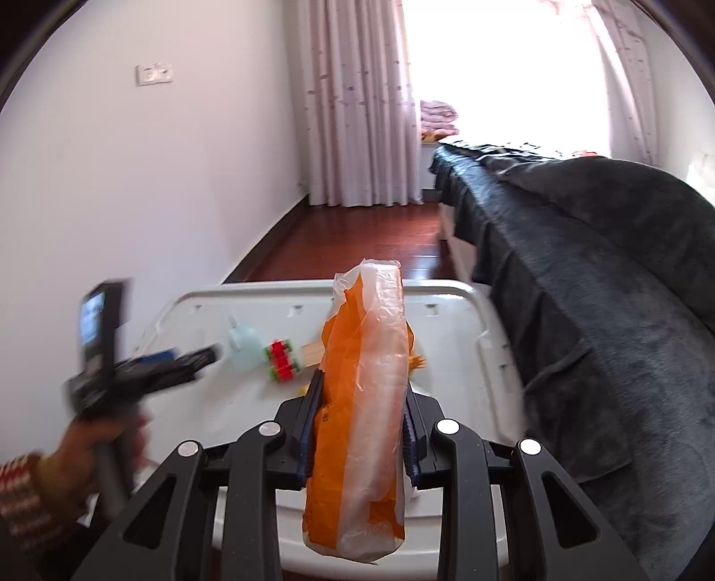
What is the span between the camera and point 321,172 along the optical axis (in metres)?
1.774

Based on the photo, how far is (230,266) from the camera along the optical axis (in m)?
1.122

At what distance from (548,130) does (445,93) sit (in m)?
0.986

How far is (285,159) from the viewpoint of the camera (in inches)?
60.48

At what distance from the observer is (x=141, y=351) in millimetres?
391

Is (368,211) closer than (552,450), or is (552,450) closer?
(552,450)

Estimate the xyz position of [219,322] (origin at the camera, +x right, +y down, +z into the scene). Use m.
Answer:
(-0.254, 0.022, 0.450)

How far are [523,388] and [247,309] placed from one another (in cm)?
45.9

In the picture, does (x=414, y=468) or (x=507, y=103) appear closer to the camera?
(x=414, y=468)

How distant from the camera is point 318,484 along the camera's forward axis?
77mm

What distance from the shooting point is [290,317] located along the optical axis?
0.447 meters

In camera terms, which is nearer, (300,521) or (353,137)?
(300,521)

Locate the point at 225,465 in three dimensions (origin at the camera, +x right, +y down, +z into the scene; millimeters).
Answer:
(-39, 46, 64)

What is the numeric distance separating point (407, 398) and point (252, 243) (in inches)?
54.20

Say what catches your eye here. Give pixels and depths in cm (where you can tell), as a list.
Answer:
- dark blanket (603, 277)
- white plastic lid (452, 322): 40.5 cm

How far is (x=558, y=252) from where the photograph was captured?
0.283 m

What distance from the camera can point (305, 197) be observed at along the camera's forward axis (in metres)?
1.917

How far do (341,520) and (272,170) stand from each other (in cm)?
168.5
